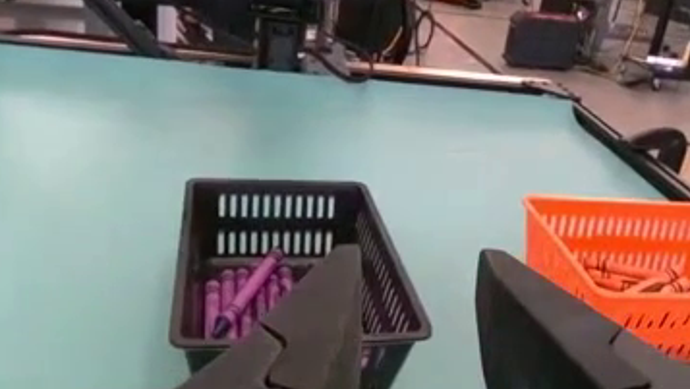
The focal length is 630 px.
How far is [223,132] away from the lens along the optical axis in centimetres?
58.2

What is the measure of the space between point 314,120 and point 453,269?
0.282 metres

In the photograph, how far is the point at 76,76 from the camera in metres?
0.677

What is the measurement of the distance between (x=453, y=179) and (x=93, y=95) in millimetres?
364

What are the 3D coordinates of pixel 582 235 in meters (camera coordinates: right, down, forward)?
(0.163, 0.028, 0.426)

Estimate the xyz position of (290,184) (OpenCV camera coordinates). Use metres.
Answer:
(-0.033, -0.006, 0.391)

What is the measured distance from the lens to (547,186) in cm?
55.3

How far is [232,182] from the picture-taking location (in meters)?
0.382

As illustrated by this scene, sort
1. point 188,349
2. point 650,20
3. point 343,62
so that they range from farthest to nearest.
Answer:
point 650,20 → point 343,62 → point 188,349

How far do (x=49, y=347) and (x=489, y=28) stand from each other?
3.918 meters

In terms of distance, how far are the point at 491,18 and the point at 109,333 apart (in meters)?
4.015

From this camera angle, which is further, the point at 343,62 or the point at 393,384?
the point at 343,62

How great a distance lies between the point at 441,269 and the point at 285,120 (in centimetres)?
28.2

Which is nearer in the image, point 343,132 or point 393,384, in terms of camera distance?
point 393,384

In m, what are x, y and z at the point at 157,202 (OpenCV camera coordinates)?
(-0.131, 0.005, 0.444)

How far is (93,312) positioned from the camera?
33.0 cm

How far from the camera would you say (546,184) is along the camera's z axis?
557 mm

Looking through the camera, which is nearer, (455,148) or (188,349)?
(188,349)

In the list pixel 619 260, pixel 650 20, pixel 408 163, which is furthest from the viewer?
pixel 650 20

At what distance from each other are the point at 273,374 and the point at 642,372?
3.8 cm

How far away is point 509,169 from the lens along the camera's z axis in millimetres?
582

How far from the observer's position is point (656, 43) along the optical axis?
12.406 ft

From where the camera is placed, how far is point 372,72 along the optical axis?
31.58 inches
